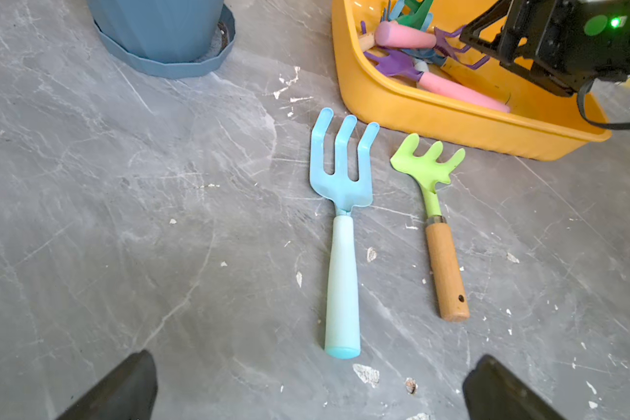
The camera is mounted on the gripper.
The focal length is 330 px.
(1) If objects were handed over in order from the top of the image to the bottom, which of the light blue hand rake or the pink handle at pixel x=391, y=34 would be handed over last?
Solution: The light blue hand rake.
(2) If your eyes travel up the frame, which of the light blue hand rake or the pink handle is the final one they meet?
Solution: The pink handle.
